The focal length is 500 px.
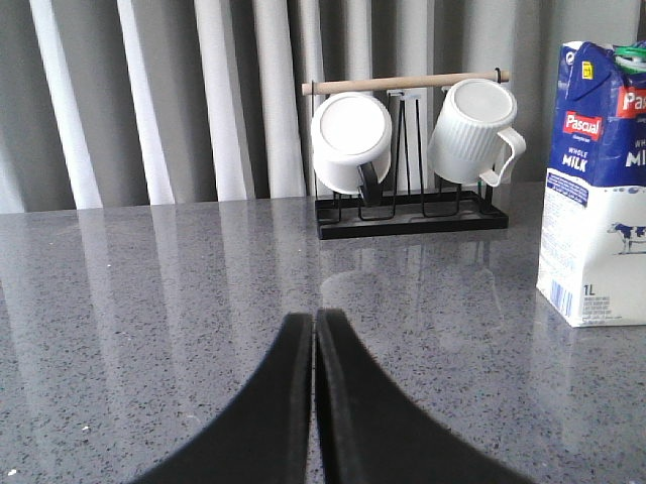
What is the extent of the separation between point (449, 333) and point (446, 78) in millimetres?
334

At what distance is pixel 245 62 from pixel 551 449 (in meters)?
0.65

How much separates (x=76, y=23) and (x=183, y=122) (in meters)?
0.19

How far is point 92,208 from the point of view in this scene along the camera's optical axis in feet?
2.56

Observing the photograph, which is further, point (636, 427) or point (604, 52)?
point (604, 52)

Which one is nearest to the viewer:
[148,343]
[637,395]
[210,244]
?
[637,395]

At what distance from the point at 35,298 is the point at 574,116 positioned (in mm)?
493

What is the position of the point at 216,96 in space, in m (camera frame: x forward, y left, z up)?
(0.733, 0.157, 0.185)

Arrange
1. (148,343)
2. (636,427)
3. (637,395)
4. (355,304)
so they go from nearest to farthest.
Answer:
(636,427)
(637,395)
(148,343)
(355,304)

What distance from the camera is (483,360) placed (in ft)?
1.12

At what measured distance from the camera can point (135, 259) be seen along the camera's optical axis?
22.05 inches

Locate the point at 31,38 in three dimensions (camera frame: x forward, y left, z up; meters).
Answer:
(0.736, 0.427, 0.269)

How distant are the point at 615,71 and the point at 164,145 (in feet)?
1.97

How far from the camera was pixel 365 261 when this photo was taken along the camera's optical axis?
1.693 feet

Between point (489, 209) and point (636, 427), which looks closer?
point (636, 427)

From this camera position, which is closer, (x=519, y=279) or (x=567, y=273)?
(x=567, y=273)

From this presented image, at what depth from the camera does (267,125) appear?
75.2 cm

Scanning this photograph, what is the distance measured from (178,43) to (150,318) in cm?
46.5

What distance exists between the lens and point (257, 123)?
2.543 ft

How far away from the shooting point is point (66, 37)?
0.70 metres

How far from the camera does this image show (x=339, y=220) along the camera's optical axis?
627mm

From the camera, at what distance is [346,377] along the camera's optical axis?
3.29 inches

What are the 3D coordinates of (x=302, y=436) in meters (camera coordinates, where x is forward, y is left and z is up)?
(0.069, 0.003, -0.029)
